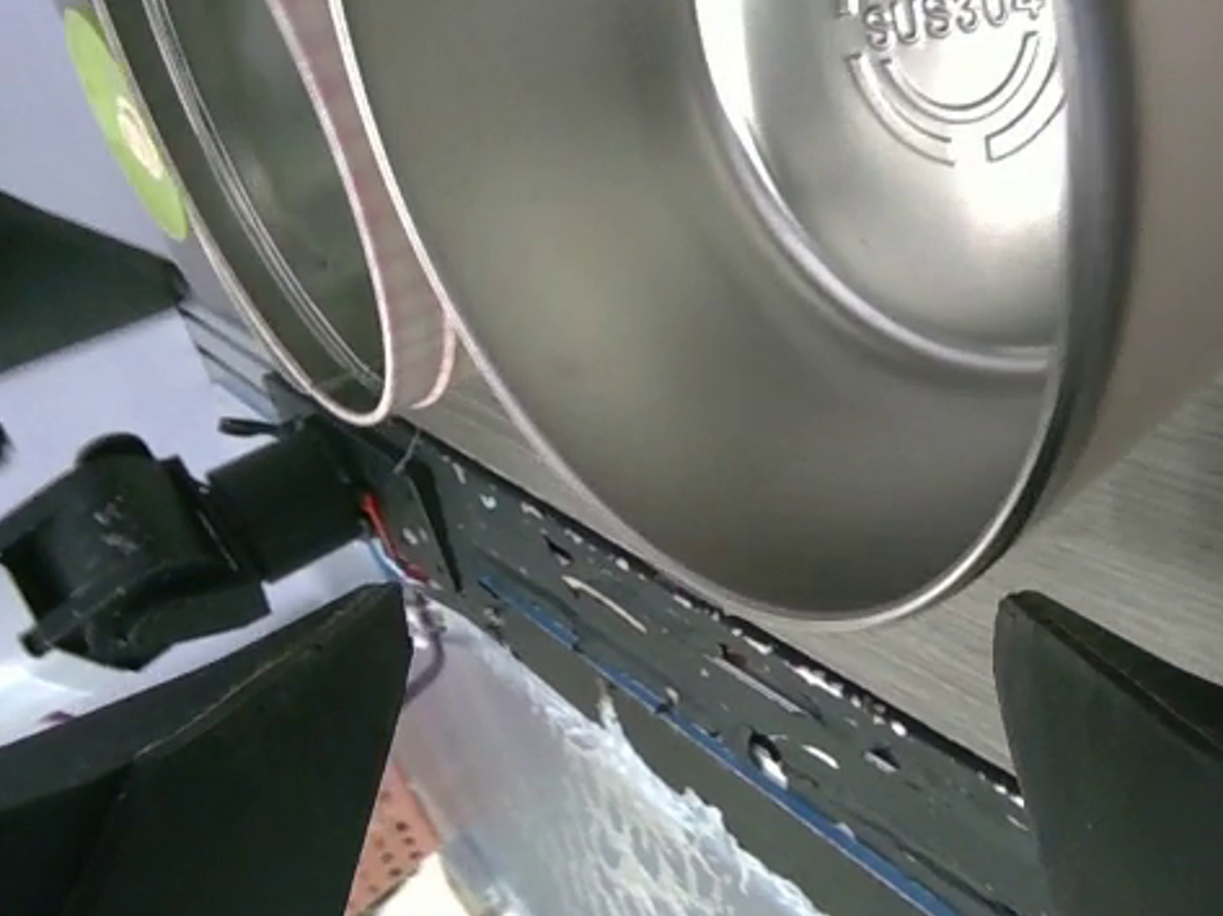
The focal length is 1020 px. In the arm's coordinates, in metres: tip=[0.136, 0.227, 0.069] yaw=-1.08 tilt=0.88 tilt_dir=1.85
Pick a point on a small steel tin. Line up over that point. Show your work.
Small steel tin: pixel (753, 296)
Spot straight below the gripper: (961, 444)
Gap right in the image ≈ -0.026 m
Gap up in the image ≈ 0.028 m
Image right, in the arm's axes = (cos(yaw), sin(yaw)) = (cos(-1.08), sin(-1.08)) = (0.471, -0.882)
Image up, in the arm's axes = (-sin(yaw), cos(yaw)) = (0.882, 0.471)
Move = gap right × image right + gap up × image up = -0.026 × (0.471, -0.882) + 0.028 × (0.882, 0.471) = (0.012, 0.036) m
Target = tip + move = (0.136, 0.227) + (0.012, 0.036) = (0.148, 0.263) m
Distance to move = √(0.012² + 0.036²) = 0.038 m
Lined up already (within 0.02 m)? 0.038 ≥ 0.02, so no
